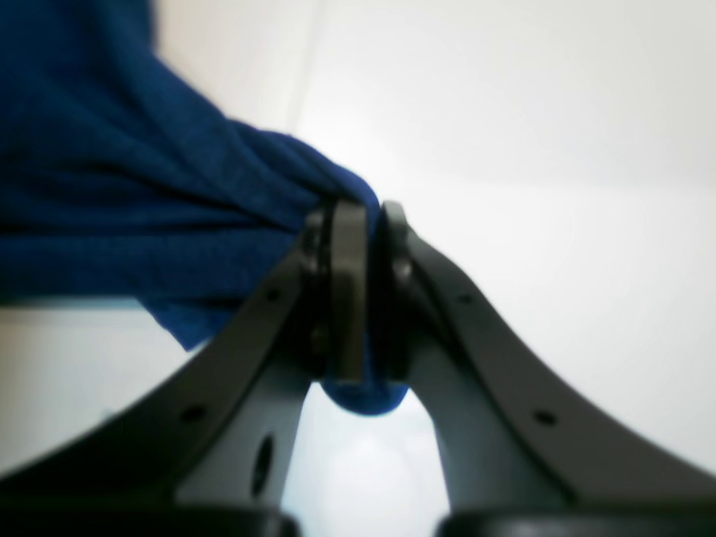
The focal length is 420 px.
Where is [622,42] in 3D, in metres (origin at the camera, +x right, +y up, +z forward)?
(0.173, 0.148, 0.266)

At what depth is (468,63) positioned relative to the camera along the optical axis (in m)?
0.247

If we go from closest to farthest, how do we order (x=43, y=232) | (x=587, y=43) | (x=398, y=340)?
(x=398, y=340)
(x=43, y=232)
(x=587, y=43)

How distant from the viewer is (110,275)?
0.627 ft

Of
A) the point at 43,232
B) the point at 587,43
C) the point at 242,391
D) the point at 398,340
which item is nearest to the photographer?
the point at 242,391

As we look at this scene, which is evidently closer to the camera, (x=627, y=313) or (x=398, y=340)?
(x=398, y=340)

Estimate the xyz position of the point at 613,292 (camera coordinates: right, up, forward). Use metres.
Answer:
(0.174, -0.017, 0.279)

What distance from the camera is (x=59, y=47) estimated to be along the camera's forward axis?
0.617ft

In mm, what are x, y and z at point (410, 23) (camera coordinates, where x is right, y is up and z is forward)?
(30, 140, 238)

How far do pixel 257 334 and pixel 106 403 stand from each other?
197mm

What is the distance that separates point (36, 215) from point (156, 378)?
0.097m

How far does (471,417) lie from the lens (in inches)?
2.59

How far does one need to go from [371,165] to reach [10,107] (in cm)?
16.8

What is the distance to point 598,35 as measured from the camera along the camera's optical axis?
26.2cm

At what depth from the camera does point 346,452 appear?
0.252m

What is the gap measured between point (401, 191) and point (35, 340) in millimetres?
208

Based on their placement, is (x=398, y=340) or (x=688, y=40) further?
(x=688, y=40)

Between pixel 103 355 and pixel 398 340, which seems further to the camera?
pixel 103 355

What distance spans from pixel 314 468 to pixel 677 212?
29.6 centimetres

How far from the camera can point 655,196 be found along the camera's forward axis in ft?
0.918

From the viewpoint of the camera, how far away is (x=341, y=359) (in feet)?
0.325

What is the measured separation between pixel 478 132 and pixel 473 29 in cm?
6.0

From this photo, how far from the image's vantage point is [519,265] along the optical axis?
0.865 ft
